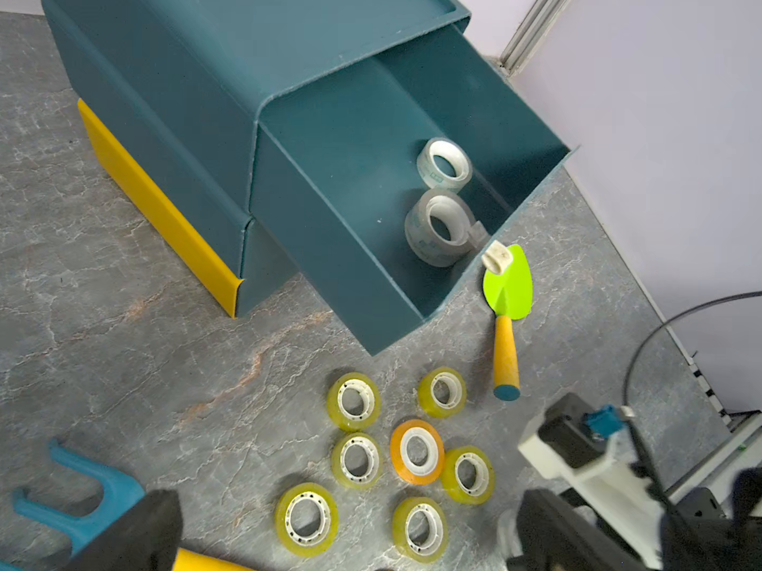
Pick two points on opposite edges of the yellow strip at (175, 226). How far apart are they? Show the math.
True size ≈ 19.7 cm
Edge pixels: (82, 118), (236, 298)
Size in the image = √((236 - 82)² + (298 - 118)²) = 237 px
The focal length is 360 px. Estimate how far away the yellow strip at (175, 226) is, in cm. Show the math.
Depth = focal length × true size / size in the image = 360 × 19.7 / 237 = 29.9 cm
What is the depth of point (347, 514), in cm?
30.6
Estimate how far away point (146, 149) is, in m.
0.252
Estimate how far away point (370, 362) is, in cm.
36.8
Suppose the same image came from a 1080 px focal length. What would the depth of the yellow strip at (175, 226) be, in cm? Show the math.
Depth = focal length × true size / size in the image = 1080 × 19.7 / 237 = 89.8 cm
